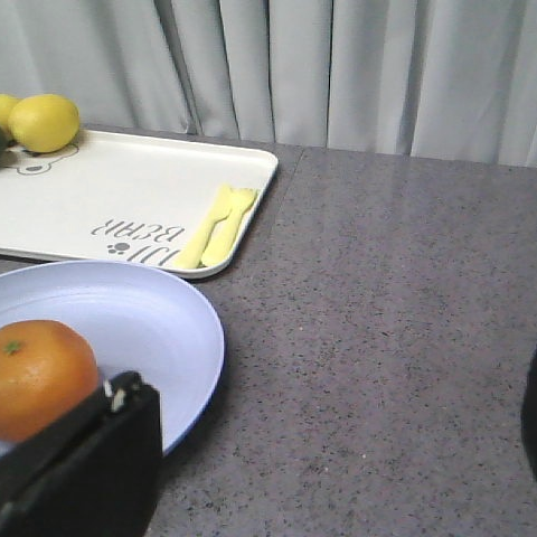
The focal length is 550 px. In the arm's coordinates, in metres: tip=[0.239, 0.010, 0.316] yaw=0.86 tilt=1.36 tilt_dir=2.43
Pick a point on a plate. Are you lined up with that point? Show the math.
Plate: at (147, 323)
Spot straight below the gripper: below the picture
Gap right in the picture ≈ -0.140 m
Gap up in the picture ≈ 0.250 m
Picture right, in the arm's axes = (cos(yaw), sin(yaw)) = (cos(0.86), sin(0.86)) = (0.652, 0.758)
Picture up, in the arm's axes = (-sin(yaw), cos(yaw)) = (-0.758, 0.652)
Move = gap right × picture right + gap up × picture up = -0.140 × (0.652, 0.758) + 0.250 × (-0.758, 0.652) = (-0.281, 0.057) m
New position = tip + move = (0.239, 0.010) + (-0.281, 0.057) = (-0.042, 0.067) m
Length of the move = √((-0.281)² + 0.057²) = 0.287 m
Lined up (within 0.02 m)? 0.287 ≥ 0.02, so no
